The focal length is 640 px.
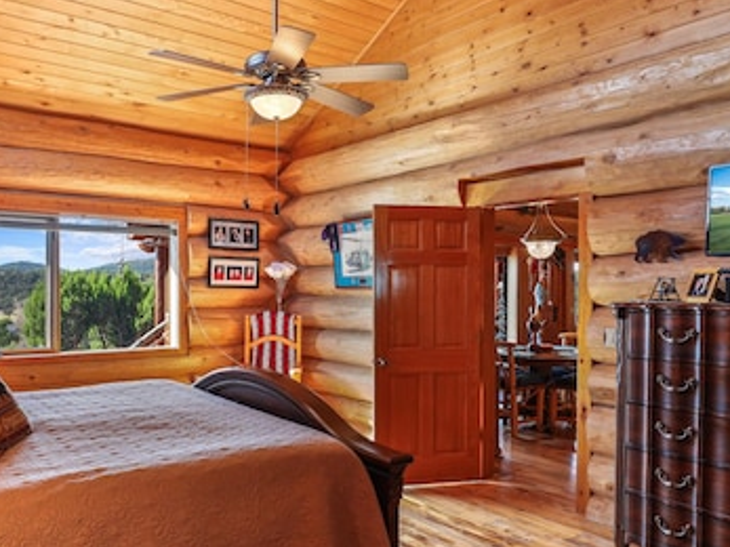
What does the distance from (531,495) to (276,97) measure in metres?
3.21

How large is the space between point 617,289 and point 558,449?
2.40m

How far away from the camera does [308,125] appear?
619cm

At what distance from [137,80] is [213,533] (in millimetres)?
4061

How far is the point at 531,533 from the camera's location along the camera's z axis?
376 centimetres

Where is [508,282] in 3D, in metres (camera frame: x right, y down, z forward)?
(2.09, 0.15, 9.55)

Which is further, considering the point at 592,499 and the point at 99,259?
the point at 99,259

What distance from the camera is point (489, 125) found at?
456 cm

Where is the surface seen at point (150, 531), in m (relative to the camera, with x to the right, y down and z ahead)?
(-0.64, 0.77, 1.84)

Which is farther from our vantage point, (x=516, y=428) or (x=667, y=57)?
(x=516, y=428)

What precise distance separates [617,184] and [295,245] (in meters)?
3.19

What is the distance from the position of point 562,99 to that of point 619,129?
0.43 meters

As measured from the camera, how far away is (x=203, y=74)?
5122 millimetres

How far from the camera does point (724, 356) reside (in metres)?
2.91

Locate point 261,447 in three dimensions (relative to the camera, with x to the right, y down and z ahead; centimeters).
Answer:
(-36, 61, 218)

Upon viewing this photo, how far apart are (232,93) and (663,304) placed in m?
3.93

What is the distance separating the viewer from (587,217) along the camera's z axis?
408cm

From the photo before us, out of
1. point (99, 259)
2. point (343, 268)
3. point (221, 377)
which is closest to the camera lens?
point (221, 377)

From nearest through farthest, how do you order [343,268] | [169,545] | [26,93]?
[169,545] → [26,93] → [343,268]

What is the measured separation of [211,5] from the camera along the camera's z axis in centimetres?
453

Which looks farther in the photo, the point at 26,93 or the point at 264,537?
the point at 26,93

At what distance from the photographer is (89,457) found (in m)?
2.03

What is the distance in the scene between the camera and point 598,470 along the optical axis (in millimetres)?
4009
